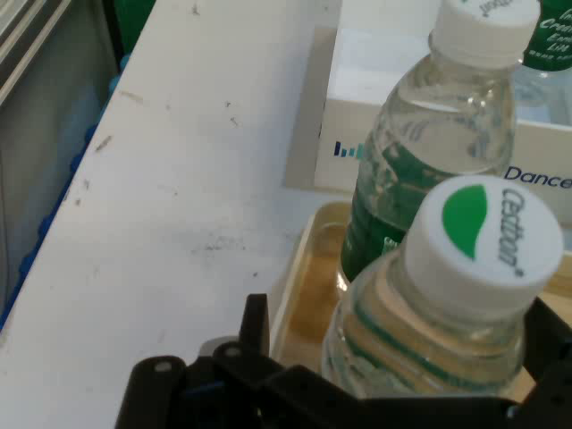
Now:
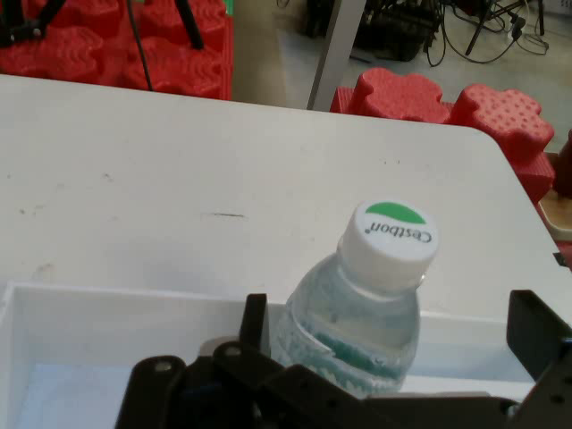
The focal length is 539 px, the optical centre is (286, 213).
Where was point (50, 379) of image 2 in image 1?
[353, 36]
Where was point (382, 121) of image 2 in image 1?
out of view
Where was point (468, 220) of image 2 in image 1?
out of view
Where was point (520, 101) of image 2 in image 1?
out of view
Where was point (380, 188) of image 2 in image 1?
out of view
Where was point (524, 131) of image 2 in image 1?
out of view
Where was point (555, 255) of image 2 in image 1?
out of view
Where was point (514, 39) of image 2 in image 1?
out of view
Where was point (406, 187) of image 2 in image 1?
out of view
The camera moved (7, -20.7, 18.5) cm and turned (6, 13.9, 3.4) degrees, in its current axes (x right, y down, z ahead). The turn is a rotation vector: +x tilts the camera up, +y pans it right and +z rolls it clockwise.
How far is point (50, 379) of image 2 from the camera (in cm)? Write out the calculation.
In image 1: (353, 36)
Lens distortion: small
With the camera's turn undone = (353, 36) rotated by (-6, -13.9, -3.4) degrees = (213, 97)
Disparity in y = 97 − 379 = -282 px
Pixels from centre = 97 − 213 = -116 px
Depth = (focal length × move down − pixels from centre × move ahead) ÷ disparity = (539 × (-20.7) − (-116) × 18.5) ÷ (-282) = (-11157.3 − (-2146)) ÷ (-282) = -9011.3 ÷ (-282) = 32.0 cm
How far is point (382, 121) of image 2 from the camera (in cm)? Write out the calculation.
In image 1: out of view, so can't triangulate
Depth ≈ 58.7 cm
